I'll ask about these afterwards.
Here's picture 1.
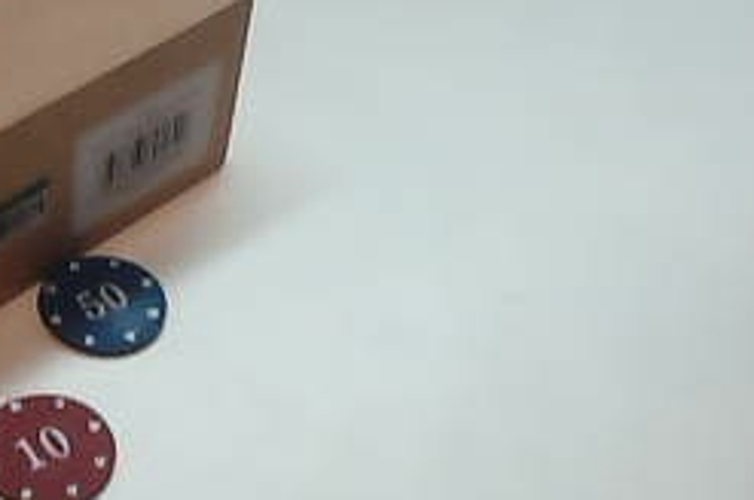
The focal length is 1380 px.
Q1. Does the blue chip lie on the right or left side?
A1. Left.

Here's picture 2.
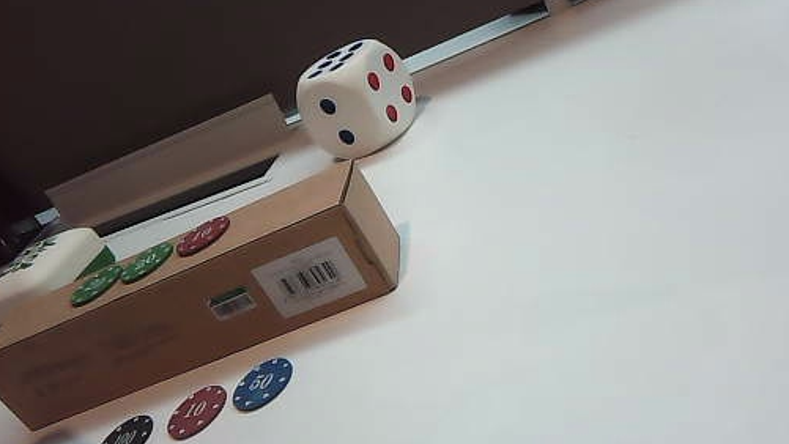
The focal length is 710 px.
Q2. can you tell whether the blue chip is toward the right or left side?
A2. Left.

